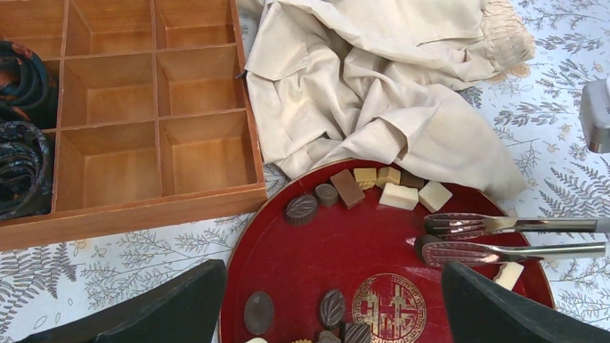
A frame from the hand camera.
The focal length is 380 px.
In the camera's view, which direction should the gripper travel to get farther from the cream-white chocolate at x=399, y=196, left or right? left
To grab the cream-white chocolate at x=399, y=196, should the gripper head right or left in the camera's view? right
